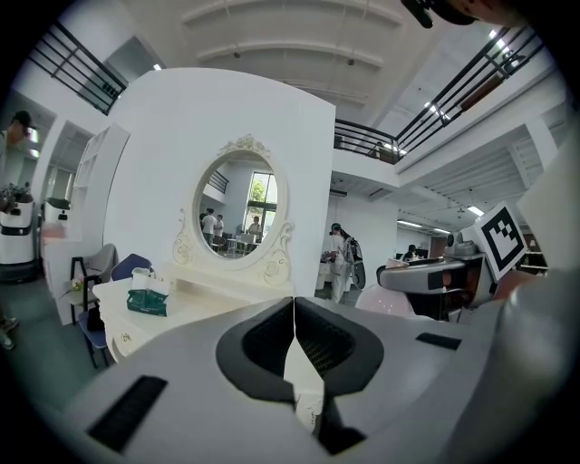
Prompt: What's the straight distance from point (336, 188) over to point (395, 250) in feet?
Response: about 8.6ft

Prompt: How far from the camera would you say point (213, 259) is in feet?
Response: about 2.0ft

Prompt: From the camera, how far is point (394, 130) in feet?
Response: about 8.8ft

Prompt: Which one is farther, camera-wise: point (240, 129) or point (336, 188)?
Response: point (336, 188)

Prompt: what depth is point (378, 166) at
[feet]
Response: about 7.2ft

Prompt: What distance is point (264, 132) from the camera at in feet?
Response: about 2.2ft

